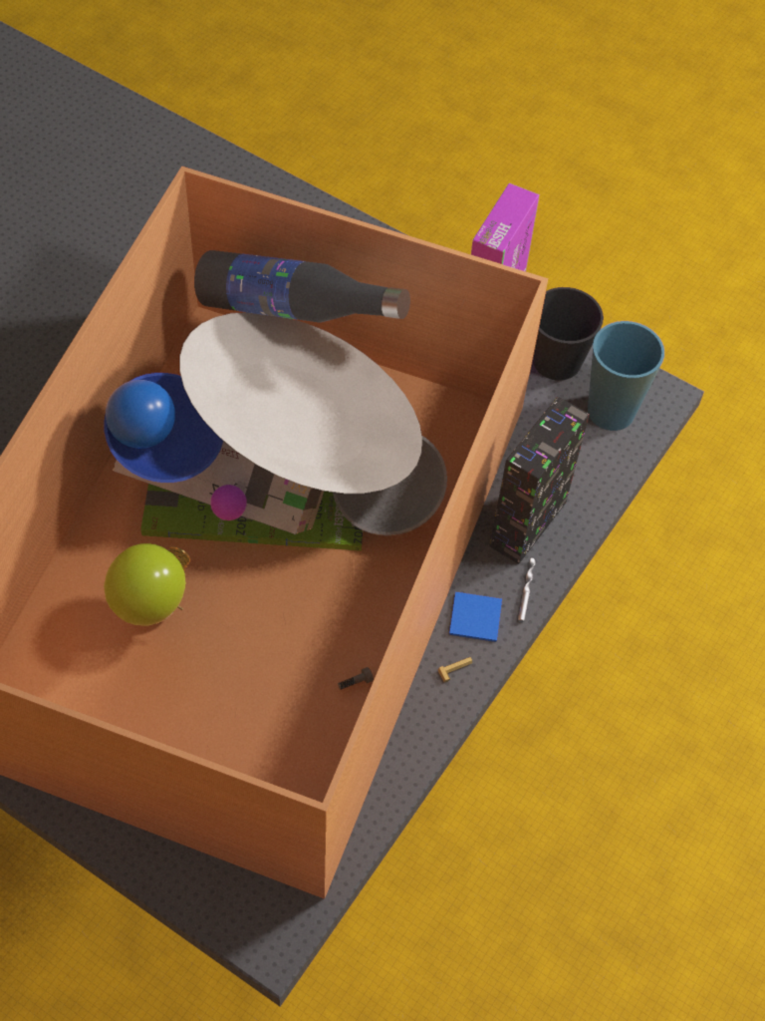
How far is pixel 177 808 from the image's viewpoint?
1333 mm

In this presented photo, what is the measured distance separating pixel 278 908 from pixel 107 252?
0.820m

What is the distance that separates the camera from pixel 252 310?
157.8cm

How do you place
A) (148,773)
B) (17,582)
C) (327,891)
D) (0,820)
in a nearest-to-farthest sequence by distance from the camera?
1. (148,773)
2. (327,891)
3. (17,582)
4. (0,820)

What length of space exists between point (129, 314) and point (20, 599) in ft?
1.019

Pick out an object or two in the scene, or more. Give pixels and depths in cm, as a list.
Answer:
- tile (475, 616): 155.0 cm

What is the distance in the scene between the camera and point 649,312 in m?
2.726

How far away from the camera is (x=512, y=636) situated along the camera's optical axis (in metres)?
1.545

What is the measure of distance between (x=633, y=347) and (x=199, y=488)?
49.8 centimetres

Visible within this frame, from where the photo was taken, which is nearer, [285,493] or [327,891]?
[327,891]

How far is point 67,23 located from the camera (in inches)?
120.96

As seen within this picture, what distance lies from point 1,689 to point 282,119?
1931 millimetres

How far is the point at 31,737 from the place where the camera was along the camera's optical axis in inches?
52.03

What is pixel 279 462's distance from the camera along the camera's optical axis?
57.91 inches

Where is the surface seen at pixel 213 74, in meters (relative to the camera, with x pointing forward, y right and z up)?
(3.010, -0.336, 0.866)

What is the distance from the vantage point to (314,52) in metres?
3.055

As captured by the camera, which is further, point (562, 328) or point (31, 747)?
point (562, 328)

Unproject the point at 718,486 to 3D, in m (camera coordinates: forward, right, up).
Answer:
(2.531, 0.562, 0.041)
